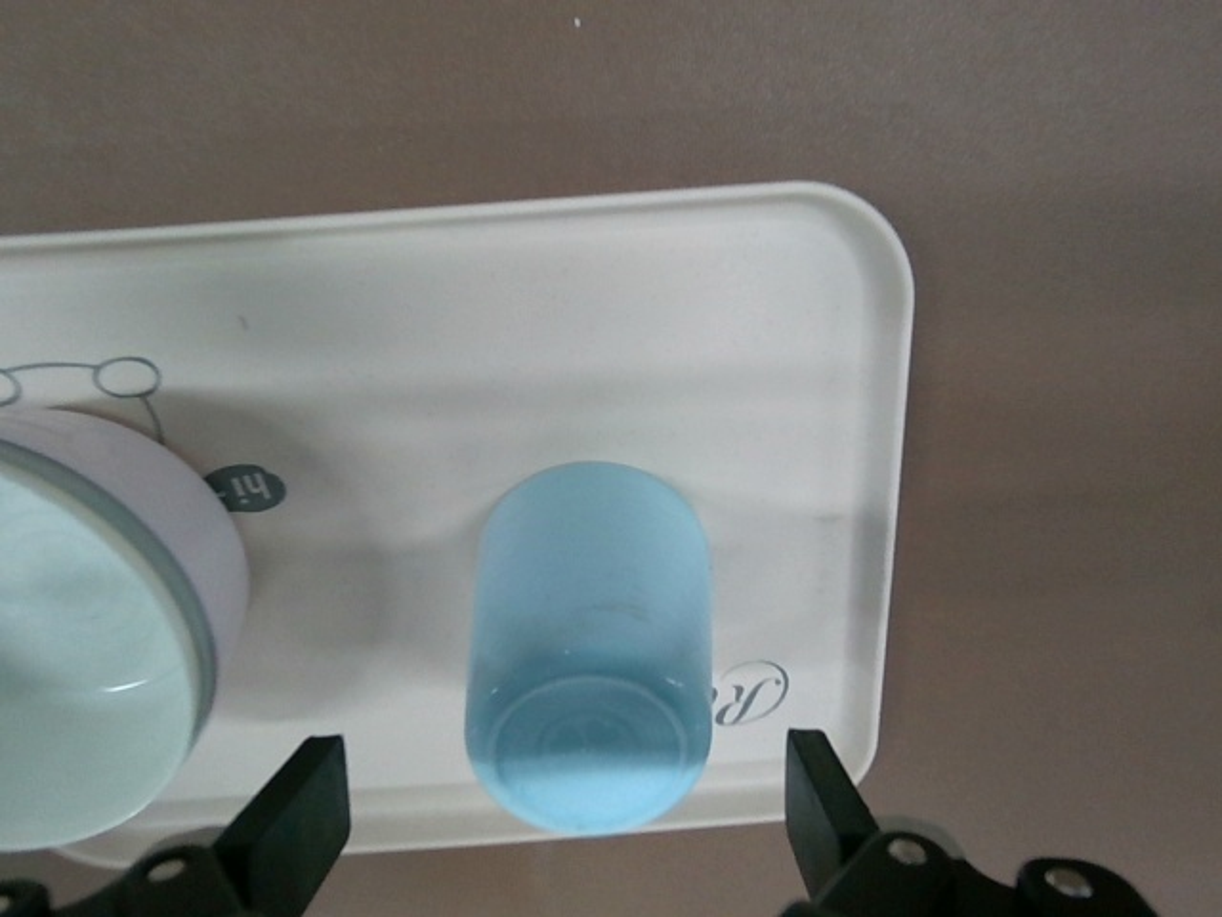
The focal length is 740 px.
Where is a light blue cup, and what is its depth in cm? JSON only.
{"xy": [590, 667], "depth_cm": 15.8}
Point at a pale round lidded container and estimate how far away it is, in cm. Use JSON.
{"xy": [86, 640], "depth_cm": 22.7}
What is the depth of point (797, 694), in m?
0.261
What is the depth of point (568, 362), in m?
0.215
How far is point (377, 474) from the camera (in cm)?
22.6
